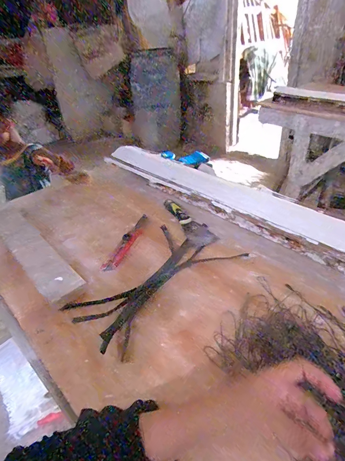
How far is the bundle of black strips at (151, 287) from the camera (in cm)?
54.2
